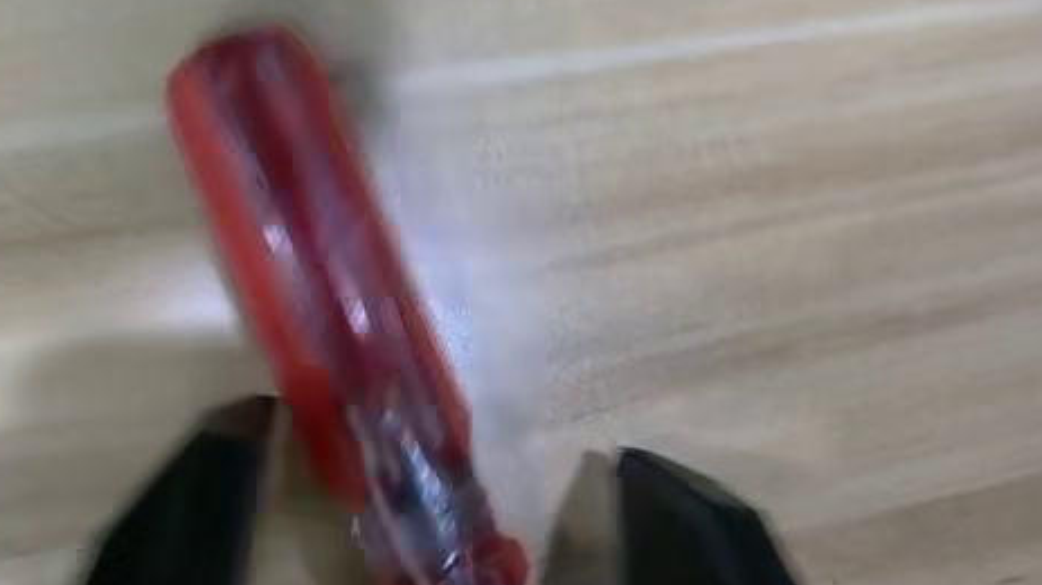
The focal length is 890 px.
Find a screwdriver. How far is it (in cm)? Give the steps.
Position in the image: (334, 291)
Edge pixels: (296, 430), (448, 366)
Apparent size = √((448 - 296)² + (430 - 366)²) = 165 px
True size ≈ 2.1 cm
Depth = focal length · true size / apparent size = 890 · 2.1 / 165 = 11.3 cm
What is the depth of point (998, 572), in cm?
14.2
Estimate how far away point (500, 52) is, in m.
0.14
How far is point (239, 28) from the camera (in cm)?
13.2
